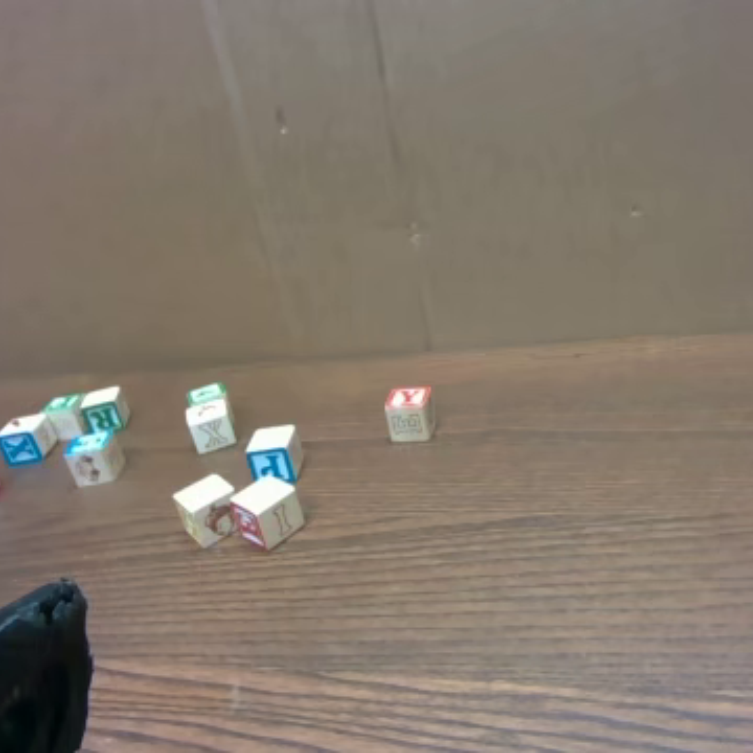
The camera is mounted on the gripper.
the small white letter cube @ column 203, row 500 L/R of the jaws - left
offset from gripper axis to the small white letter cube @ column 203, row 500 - 0.154 m to the left and 0.178 m down
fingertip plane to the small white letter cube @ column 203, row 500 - 0.281 m
